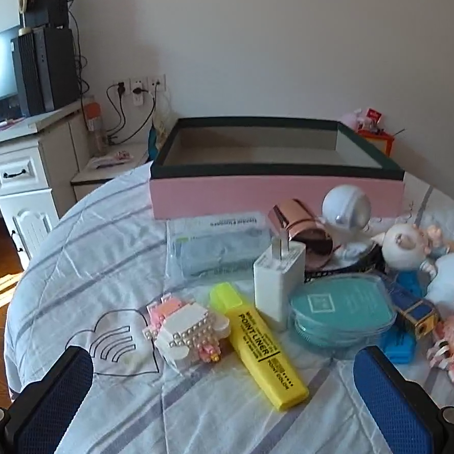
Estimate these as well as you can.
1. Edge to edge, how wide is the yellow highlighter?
The physical width of the yellow highlighter comes out to 2.4 cm.
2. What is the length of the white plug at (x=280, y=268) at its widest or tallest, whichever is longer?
In real life, the white plug at (x=280, y=268) is about 6.2 cm long.
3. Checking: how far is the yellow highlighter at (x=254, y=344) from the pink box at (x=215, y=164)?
The 3D distance between the yellow highlighter at (x=254, y=344) and the pink box at (x=215, y=164) comes to 19.0 cm.
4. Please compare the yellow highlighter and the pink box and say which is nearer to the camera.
Of the yellow highlighter and the pink box, the shallower in depth is the yellow highlighter.
